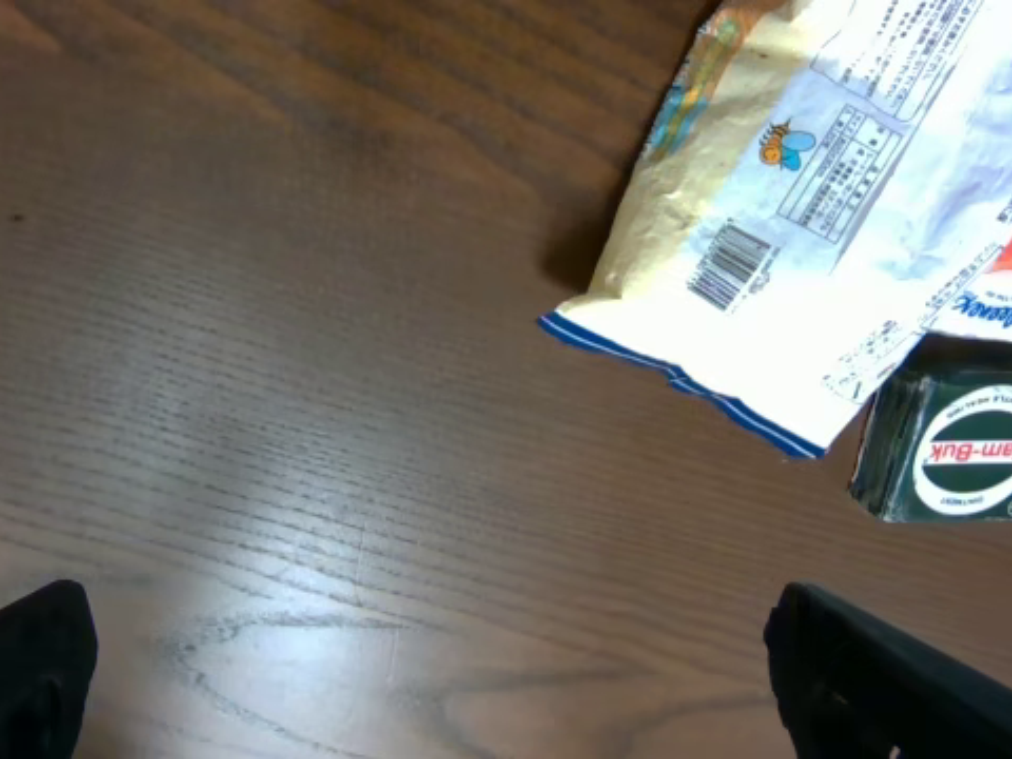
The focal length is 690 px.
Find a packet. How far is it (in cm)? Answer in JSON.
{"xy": [871, 125], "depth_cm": 20.5}
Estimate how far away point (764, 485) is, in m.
0.288
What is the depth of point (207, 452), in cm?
26.0
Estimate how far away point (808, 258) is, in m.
0.210
